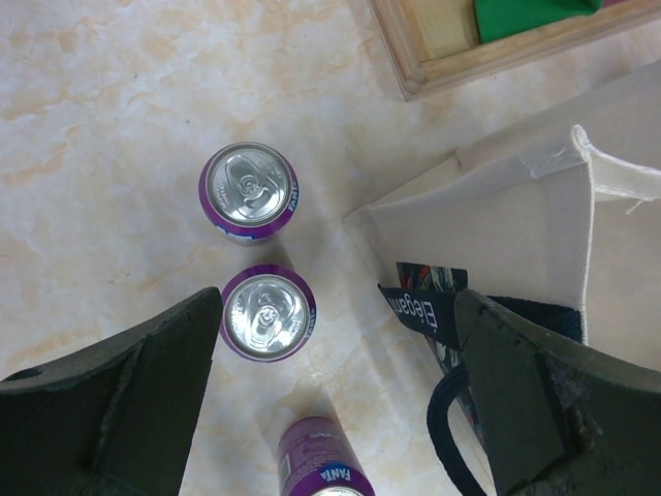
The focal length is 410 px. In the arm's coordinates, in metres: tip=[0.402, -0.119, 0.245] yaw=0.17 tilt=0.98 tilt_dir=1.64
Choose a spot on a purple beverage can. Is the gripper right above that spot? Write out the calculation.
Purple beverage can: at (249, 183)
Spot straight below the gripper: (314, 296)
Gap right in the image ≈ -0.043 m
Gap up in the image ≈ 0.070 m
Image right, in the arm's axes = (cos(yaw), sin(yaw)) = (cos(0.17), sin(0.17)) = (0.986, 0.169)
Image up, in the arm's axes = (-sin(yaw), cos(yaw)) = (-0.169, 0.986)
Move = gap right × image right + gap up × image up = -0.043 × (0.986, 0.169) + 0.070 × (-0.169, 0.986) = (-0.054, 0.062) m
Target = tip + move = (0.402, -0.119) + (-0.054, 0.062) = (0.348, -0.057) m
Length of the move = √((-0.054)² + 0.062²) = 0.082 m
Lined up (within 0.02 m)? 0.082 ≥ 0.02, so no
